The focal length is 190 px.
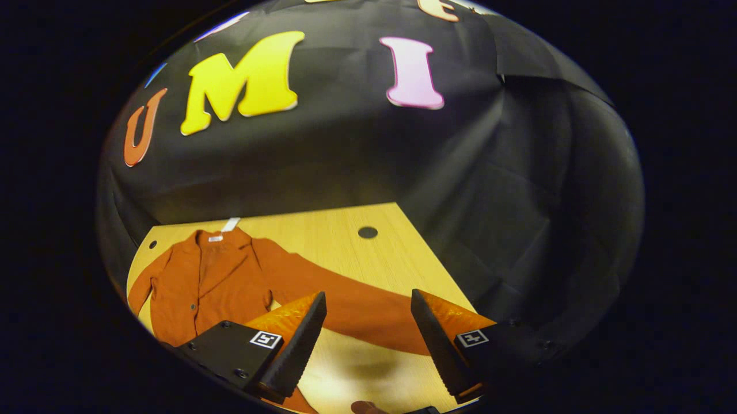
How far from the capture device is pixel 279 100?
0.33m

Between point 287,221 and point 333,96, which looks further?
point 287,221

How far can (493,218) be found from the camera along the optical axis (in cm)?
56.9

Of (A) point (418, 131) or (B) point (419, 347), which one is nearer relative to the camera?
(B) point (419, 347)

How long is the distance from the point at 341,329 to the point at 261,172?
0.47 m

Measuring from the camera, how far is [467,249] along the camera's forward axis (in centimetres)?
69.0

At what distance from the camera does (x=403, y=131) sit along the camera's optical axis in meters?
0.48

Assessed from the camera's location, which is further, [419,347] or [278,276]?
[278,276]

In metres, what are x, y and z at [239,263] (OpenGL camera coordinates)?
(-0.301, -0.137, -0.335)

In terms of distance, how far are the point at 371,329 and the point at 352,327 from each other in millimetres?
31

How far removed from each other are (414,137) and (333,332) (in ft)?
1.91

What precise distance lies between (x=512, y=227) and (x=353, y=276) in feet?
1.78

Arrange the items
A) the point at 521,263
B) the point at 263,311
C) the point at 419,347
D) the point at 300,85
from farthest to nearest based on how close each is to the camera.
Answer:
the point at 521,263, the point at 300,85, the point at 263,311, the point at 419,347

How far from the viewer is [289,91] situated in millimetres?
321

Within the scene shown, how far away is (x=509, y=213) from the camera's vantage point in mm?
503

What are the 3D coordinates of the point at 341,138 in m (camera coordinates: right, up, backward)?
(-0.075, 0.217, -0.447)

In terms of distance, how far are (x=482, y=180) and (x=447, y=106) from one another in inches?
13.18

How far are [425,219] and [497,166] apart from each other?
0.38 meters

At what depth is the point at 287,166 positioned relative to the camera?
0.45 m

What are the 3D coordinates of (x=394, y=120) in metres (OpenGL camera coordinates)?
(0.069, 0.286, -0.450)

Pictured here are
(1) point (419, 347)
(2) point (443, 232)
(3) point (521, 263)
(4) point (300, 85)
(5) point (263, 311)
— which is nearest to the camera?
(1) point (419, 347)

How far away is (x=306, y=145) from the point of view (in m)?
0.43

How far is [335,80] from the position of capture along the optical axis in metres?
0.34
